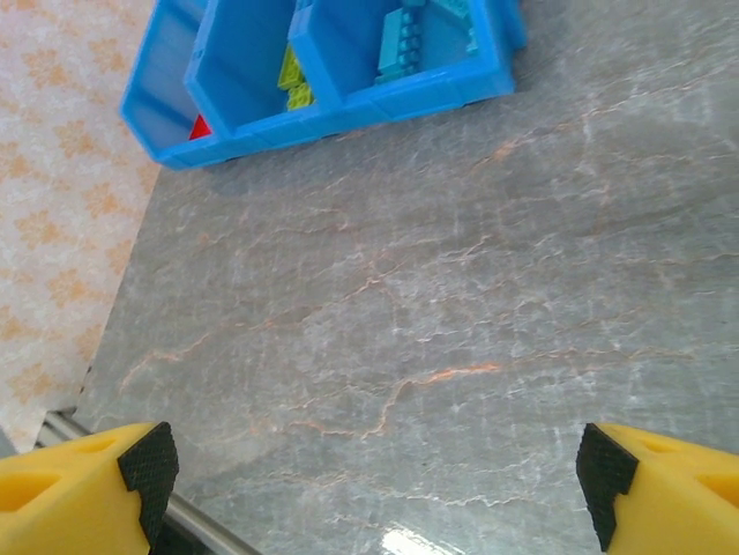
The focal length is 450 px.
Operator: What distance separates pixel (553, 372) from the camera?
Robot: 0.288 m
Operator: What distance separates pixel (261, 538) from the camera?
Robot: 0.380 m
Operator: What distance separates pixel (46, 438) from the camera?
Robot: 0.642 m
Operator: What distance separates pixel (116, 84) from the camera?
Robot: 0.701 m
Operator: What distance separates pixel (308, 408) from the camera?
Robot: 0.391 m
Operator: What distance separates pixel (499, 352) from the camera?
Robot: 0.312 m
